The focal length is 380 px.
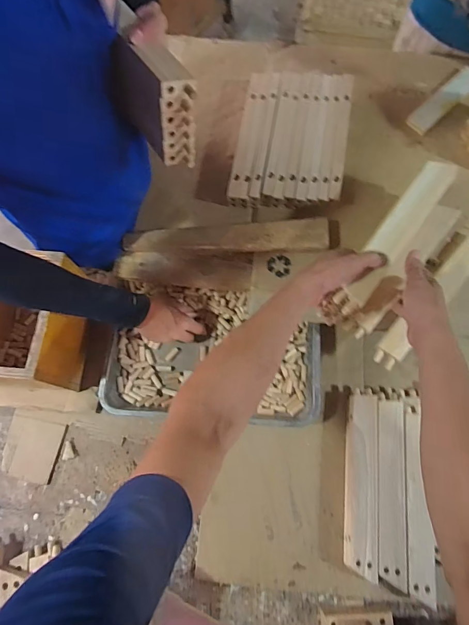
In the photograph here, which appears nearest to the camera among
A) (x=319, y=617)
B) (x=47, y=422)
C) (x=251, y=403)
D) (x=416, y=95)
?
(x=251, y=403)

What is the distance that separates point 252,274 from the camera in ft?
2.31

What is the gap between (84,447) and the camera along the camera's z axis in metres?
0.69

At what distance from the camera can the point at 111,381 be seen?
704mm

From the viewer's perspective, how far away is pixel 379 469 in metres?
0.65

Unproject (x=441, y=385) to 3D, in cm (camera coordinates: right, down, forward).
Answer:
(24.6, 8.6, 45.5)

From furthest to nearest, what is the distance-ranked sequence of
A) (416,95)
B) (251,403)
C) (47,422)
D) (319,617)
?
(416,95) > (47,422) > (319,617) > (251,403)

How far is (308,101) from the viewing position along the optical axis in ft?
2.47

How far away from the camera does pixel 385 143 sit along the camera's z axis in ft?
2.61

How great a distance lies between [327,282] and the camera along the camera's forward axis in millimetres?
549

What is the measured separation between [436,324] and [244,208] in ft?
1.36

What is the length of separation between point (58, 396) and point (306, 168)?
0.63 meters

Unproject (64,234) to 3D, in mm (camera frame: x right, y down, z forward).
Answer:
(-268, -123, 605)

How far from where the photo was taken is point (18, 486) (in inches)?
26.39

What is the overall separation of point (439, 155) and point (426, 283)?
1.331 feet

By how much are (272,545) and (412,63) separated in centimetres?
99.5

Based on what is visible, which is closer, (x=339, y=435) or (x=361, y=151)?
(x=339, y=435)

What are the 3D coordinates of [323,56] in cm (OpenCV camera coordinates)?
(19.3, -55.4, 82.8)

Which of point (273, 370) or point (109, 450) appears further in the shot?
point (109, 450)

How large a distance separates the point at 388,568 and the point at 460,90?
931 millimetres

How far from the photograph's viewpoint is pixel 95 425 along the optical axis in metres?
0.70

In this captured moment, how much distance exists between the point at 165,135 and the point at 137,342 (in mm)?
384

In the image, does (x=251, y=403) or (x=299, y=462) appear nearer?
(x=251, y=403)
